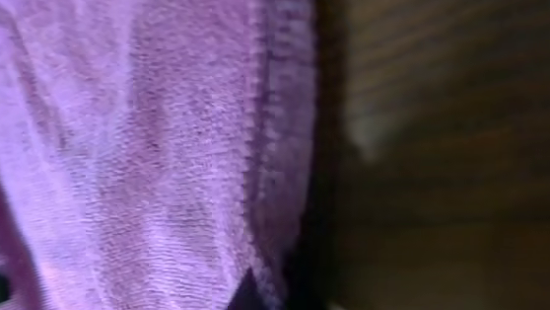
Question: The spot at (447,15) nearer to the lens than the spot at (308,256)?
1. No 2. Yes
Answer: 2

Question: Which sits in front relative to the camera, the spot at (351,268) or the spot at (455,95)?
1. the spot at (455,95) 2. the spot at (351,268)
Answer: 1

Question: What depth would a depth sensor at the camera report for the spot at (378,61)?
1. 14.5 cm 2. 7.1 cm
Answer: 2

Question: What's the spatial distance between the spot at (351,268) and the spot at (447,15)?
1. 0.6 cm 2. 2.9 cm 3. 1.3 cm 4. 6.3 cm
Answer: 4

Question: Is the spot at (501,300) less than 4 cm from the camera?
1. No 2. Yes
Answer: 1

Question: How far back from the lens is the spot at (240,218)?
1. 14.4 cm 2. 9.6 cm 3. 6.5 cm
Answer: 2

